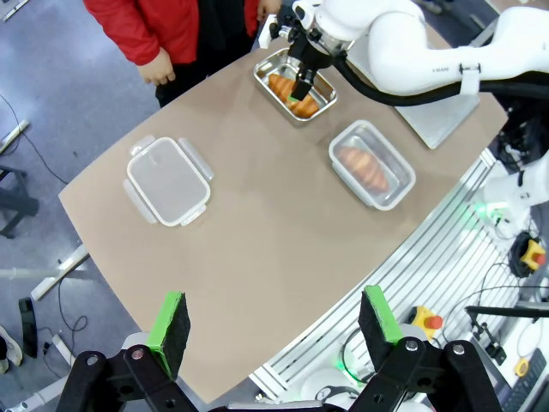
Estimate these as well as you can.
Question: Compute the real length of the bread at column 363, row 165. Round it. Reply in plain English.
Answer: I'd put the bread at column 363, row 165 at 0.14 m.

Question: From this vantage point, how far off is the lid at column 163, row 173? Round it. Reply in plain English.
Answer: 0.65 m or so.

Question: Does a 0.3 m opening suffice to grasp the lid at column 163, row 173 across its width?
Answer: yes

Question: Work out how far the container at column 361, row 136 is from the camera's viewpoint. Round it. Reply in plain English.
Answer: The depth is 0.69 m.

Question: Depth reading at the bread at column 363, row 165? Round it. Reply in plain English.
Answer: That's 0.66 m.

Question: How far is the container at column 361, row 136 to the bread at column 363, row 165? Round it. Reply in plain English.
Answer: I'd say 0.08 m.

